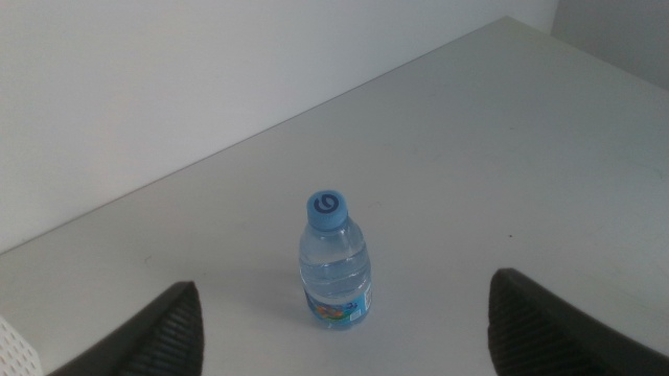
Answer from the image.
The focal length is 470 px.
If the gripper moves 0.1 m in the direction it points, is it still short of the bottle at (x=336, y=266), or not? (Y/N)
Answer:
Y
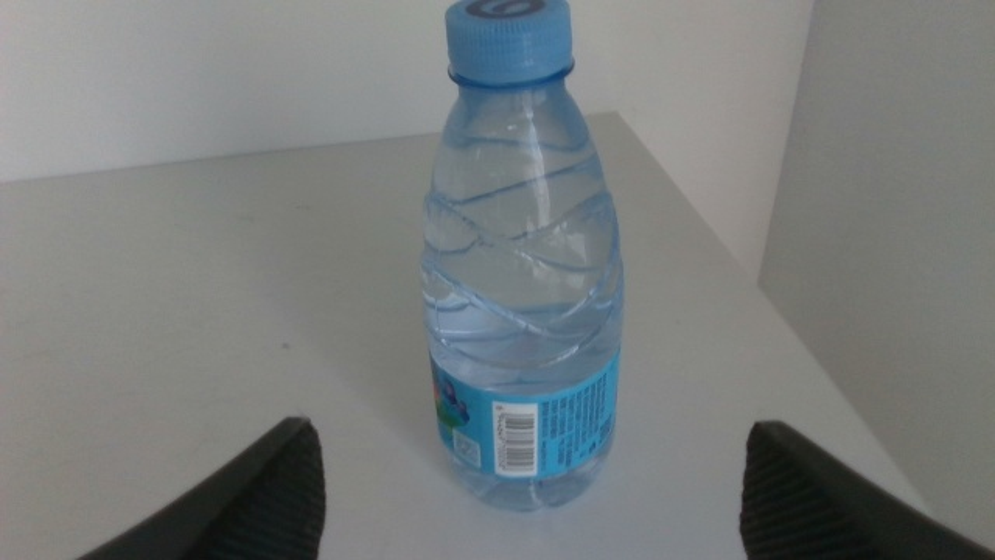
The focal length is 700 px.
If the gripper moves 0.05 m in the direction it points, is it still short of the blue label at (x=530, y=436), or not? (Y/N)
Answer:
Y
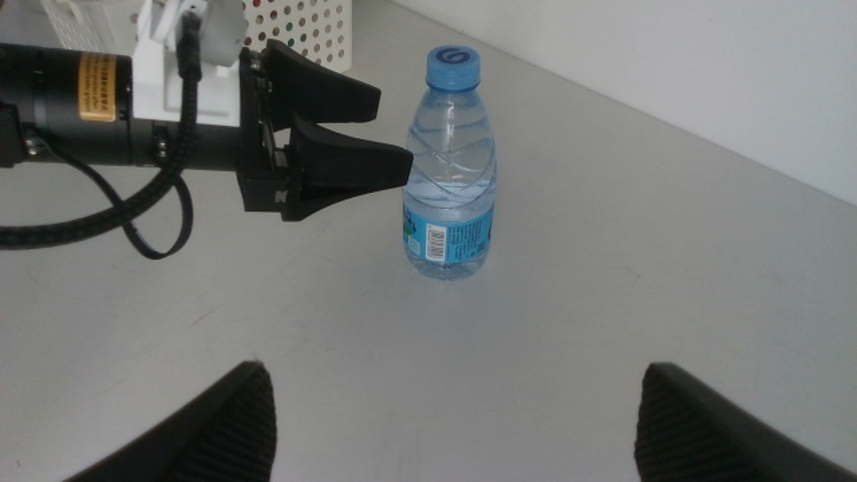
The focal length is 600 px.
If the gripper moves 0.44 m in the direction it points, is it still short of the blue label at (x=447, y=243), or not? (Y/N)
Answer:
N
